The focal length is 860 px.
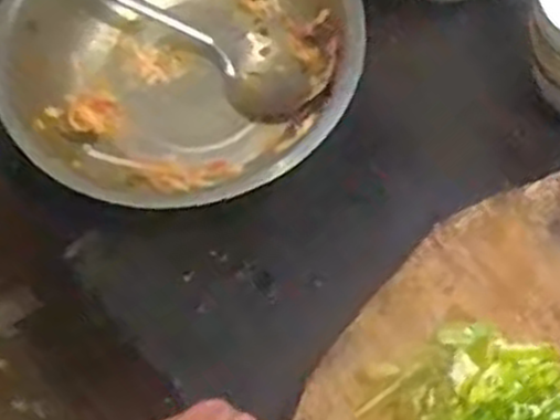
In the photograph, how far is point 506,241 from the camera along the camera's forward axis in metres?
0.586

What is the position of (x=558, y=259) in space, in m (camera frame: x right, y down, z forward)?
(0.194, 0.034, 0.575)

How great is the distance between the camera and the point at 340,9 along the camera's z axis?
71.5cm

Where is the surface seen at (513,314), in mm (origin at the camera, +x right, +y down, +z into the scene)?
(159, 71, 564)

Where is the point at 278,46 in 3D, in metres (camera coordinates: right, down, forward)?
(0.004, -0.139, 0.752)

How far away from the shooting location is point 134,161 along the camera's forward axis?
2.415 ft

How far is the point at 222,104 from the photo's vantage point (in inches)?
29.32

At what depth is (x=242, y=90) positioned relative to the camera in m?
0.749

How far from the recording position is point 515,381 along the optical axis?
1.726 feet

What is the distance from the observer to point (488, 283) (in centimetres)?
57.5

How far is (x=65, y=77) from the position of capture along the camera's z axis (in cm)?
73.8

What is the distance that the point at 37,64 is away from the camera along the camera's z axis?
2.364ft
